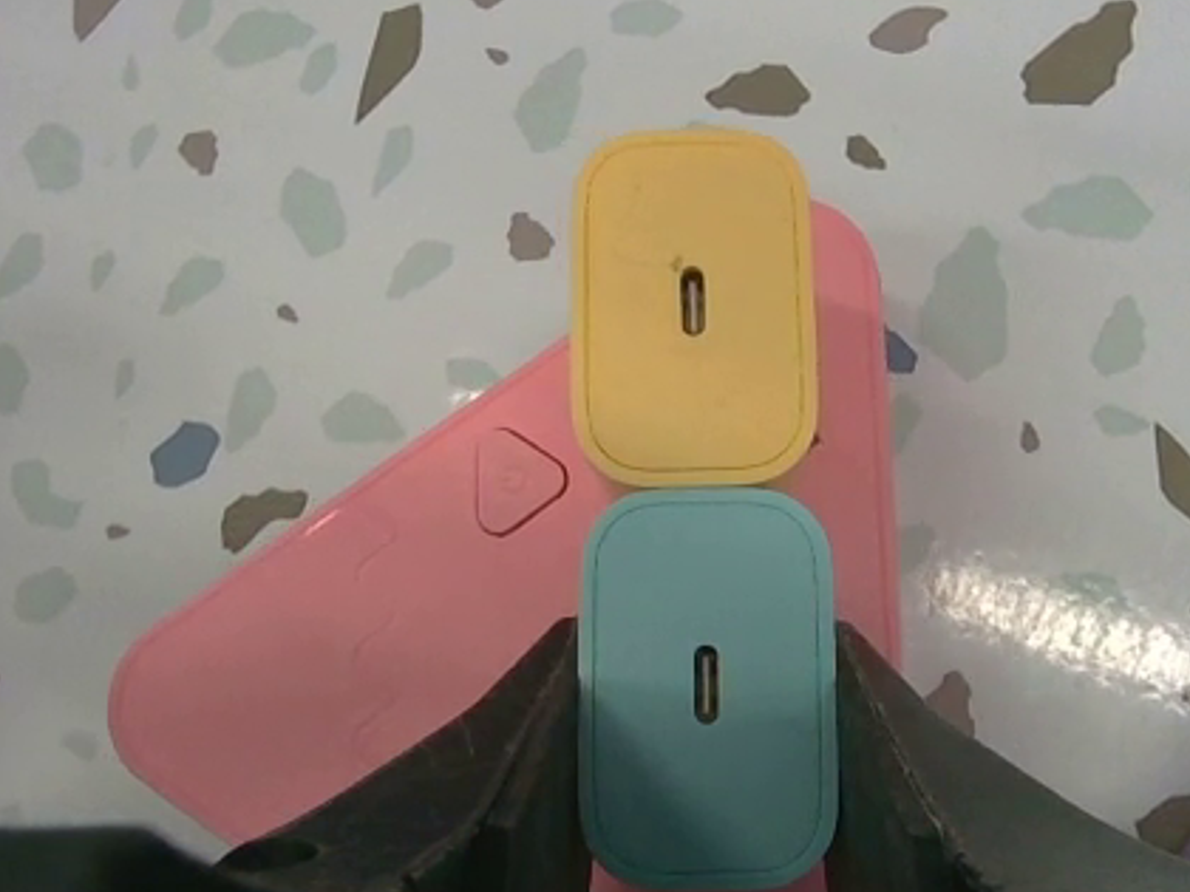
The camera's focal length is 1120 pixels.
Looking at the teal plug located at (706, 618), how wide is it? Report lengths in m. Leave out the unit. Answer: 0.027
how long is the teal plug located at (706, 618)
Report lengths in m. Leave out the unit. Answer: 0.042
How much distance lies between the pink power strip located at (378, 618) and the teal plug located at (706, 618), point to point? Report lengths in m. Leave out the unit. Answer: 0.061
